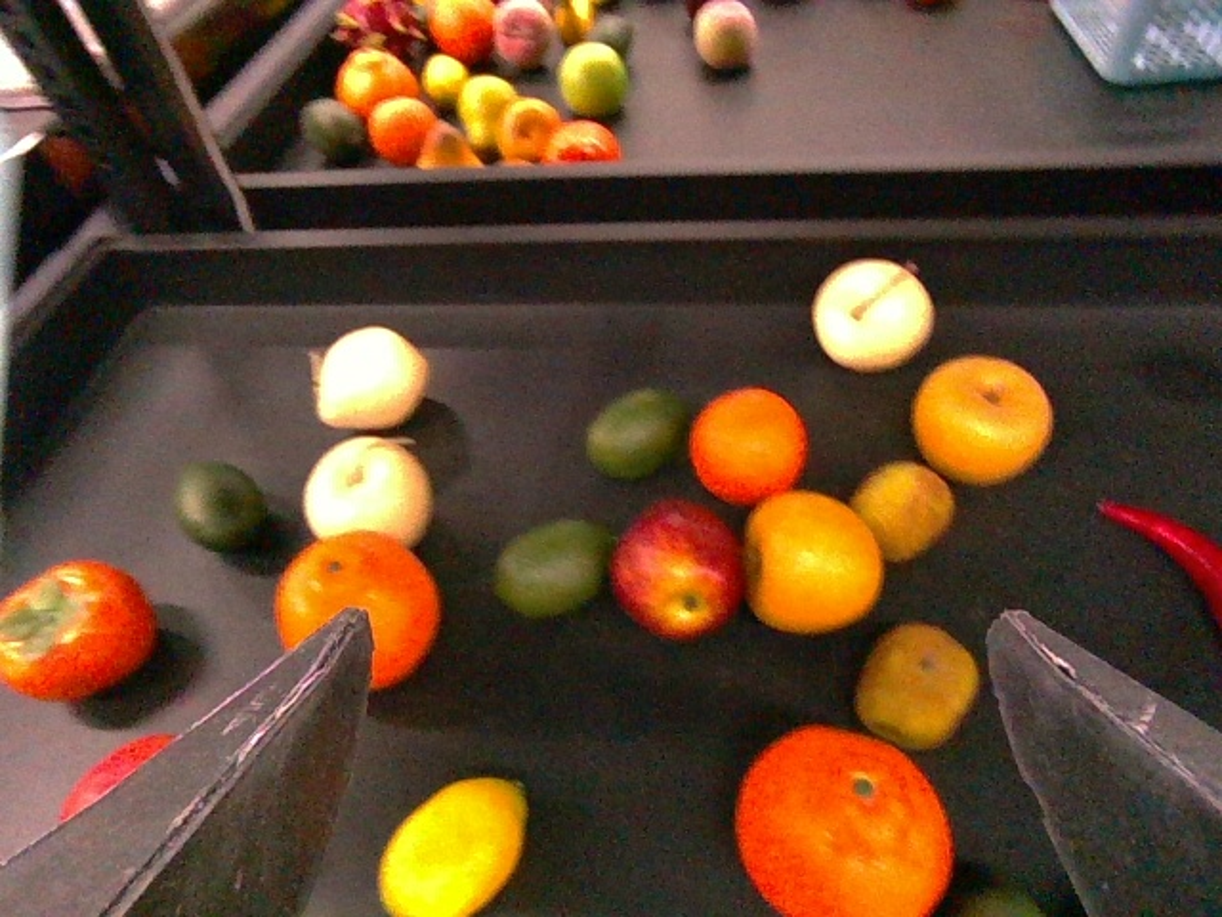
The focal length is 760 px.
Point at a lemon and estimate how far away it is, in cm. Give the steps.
Position in the image: (453, 845)
Opposite edges: (386, 847), (524, 847)
Size in the image = 524 − 386 = 138 px
Real size ≈ 7.0 cm
Depth = focal length × real size ÷ size in the image = 760 × 7.0 ÷ 138 = 38.6 cm
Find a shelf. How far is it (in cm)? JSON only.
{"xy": [611, 734], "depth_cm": 45.0}
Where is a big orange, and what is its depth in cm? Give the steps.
Position in the image: (841, 828)
Opposite edges: (736, 821), (948, 821)
Size in the image = 948 − 736 = 212 px
Real size ≈ 9.7 cm
Depth = focal length × real size ÷ size in the image = 760 × 9.7 ÷ 212 = 34.8 cm
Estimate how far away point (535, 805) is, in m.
0.430
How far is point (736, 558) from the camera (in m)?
0.458
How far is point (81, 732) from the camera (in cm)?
48.5
